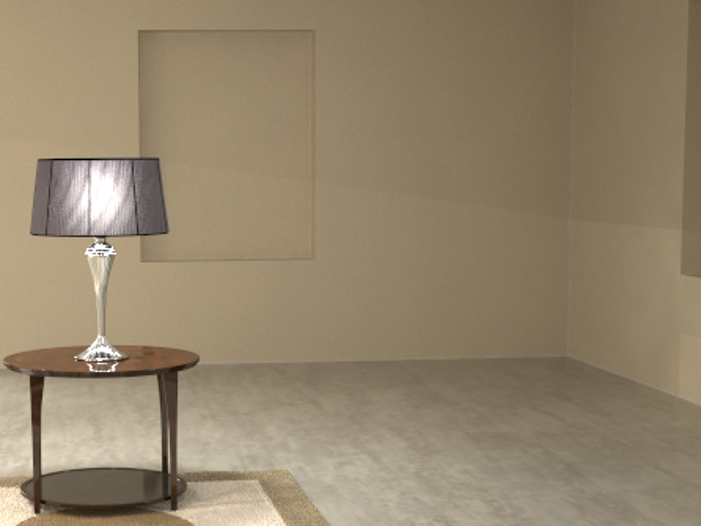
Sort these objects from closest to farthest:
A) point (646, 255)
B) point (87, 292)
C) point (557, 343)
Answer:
point (646, 255) → point (87, 292) → point (557, 343)

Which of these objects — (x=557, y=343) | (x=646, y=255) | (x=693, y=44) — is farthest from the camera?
(x=557, y=343)

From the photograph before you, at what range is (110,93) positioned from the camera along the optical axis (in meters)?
7.94

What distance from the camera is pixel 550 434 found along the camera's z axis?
241 inches

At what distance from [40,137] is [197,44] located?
42.5 inches

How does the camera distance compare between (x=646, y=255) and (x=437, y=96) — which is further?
(x=437, y=96)

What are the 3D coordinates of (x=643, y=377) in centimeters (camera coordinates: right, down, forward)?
(152, 61, 755)

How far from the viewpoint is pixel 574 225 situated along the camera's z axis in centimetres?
850

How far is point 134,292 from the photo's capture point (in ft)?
26.4

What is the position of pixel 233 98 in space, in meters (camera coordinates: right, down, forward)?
(-0.69, -0.97, 8.23)

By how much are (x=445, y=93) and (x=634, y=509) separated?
4007mm

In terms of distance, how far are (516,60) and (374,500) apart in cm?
418

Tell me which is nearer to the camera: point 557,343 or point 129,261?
point 129,261

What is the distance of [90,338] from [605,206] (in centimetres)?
302

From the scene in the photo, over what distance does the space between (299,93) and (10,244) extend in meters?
1.92

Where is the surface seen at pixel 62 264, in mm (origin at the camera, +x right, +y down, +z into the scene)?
(-1666, 6, 7944)

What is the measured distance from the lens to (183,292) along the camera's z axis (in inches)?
319

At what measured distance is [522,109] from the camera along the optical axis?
333 inches

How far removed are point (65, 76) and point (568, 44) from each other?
2.96 meters

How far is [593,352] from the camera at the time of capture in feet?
27.0

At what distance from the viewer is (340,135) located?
27.0 ft

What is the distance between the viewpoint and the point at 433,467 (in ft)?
17.8

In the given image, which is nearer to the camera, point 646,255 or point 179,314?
point 646,255
